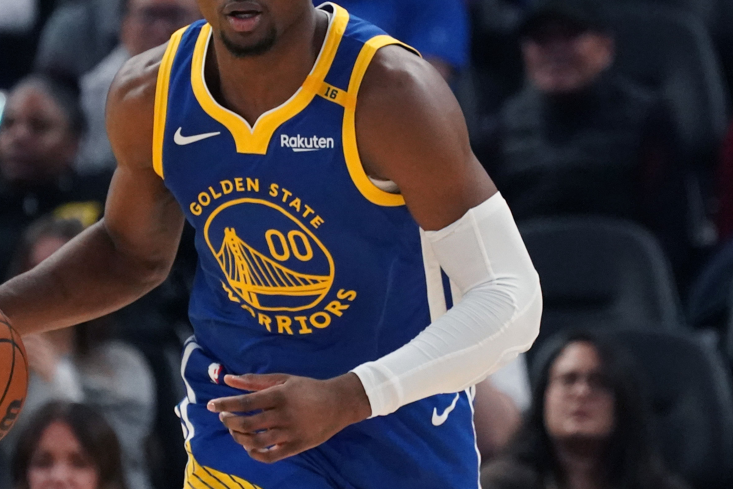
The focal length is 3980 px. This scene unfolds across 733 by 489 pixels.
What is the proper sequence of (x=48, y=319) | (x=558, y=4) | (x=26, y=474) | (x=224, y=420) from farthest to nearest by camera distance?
1. (x=558, y=4)
2. (x=26, y=474)
3. (x=48, y=319)
4. (x=224, y=420)

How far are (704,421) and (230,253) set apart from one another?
6132 mm

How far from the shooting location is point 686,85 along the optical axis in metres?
17.1

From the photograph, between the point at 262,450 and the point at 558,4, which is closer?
the point at 262,450

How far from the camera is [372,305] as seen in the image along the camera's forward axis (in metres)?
7.77

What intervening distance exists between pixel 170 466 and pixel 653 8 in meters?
4.78

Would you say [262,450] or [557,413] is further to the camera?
[557,413]

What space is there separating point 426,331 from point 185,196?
2.33ft

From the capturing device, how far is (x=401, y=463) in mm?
7843

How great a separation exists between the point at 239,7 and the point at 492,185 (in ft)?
1.94

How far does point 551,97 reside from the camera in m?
16.0

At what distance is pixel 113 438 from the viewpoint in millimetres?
12062

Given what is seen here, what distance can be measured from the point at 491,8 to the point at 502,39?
0.18m

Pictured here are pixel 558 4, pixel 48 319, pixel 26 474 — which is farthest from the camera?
pixel 558 4

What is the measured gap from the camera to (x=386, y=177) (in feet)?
24.9

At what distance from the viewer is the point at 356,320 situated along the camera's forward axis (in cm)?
779

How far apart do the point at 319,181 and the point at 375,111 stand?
0.19m

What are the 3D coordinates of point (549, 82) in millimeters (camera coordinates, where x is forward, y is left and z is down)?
(16012, -736, -650)

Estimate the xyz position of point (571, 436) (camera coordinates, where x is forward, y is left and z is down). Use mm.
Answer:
(12818, -659, 617)

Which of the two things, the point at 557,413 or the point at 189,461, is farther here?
the point at 557,413

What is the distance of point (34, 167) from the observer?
15.0 metres

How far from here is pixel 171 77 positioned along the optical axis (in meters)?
7.86

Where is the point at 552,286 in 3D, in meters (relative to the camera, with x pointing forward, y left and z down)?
(14.73, -0.69, 0.15)
